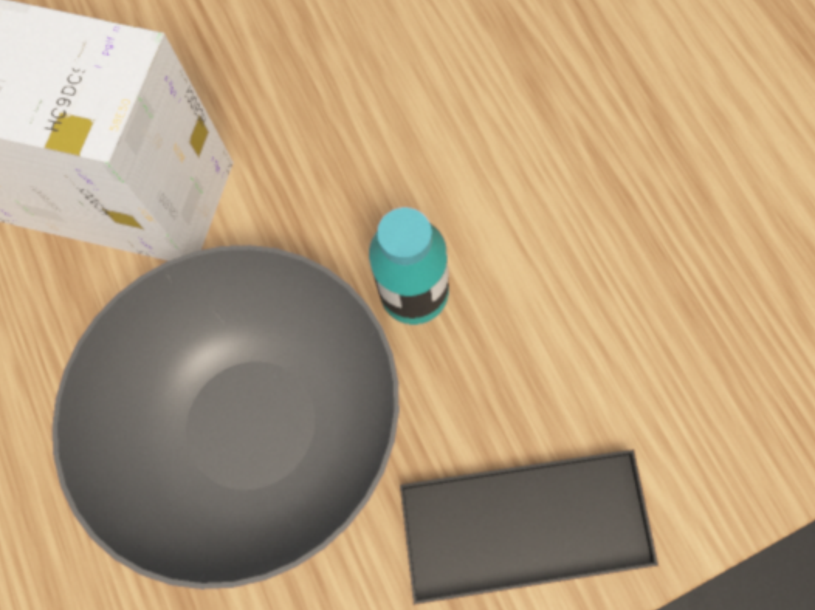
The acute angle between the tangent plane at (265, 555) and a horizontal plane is 58°.
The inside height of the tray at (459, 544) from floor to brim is 1.1 centimetres.
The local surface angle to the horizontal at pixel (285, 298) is 53°.
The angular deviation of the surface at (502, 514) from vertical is 90°.
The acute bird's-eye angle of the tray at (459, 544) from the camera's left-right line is 7°.
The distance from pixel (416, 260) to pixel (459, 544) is 17.6 centimetres.
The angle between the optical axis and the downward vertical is 18°.
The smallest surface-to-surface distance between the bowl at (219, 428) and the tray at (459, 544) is 2.7 centimetres.
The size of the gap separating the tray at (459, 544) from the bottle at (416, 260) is 10.2 centimetres.
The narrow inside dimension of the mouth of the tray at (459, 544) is 6.5 centimetres.
